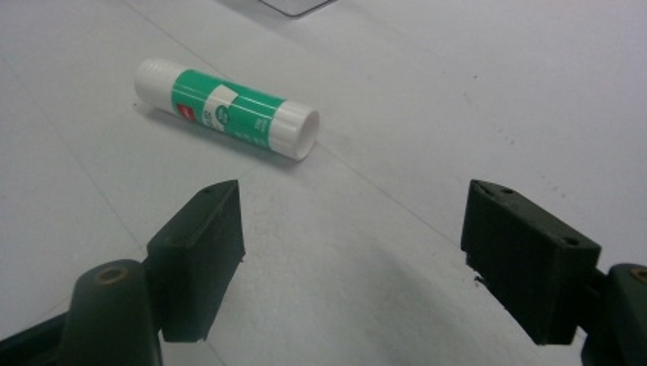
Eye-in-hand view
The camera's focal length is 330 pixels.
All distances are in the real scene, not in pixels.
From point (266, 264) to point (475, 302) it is 0.082 meters.
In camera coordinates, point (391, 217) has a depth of 0.147 meters.
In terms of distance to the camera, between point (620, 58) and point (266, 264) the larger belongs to point (620, 58).
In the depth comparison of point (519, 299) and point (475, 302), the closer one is point (519, 299).
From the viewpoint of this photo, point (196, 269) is 0.067 meters away.
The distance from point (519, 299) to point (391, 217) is 0.072 meters.
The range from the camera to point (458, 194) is 0.154 meters.
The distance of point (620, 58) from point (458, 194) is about 0.170 meters.
